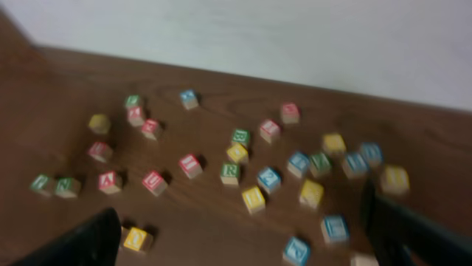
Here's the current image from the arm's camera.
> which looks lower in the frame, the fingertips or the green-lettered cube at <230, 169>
the fingertips
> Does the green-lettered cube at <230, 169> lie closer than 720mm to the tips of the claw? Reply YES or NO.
YES
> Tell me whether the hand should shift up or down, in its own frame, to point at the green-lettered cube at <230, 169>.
down
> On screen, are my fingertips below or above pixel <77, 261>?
above
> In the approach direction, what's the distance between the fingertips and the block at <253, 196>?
251mm
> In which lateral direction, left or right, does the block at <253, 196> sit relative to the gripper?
right
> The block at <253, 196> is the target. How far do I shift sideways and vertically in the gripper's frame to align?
right: 31mm and down: 196mm
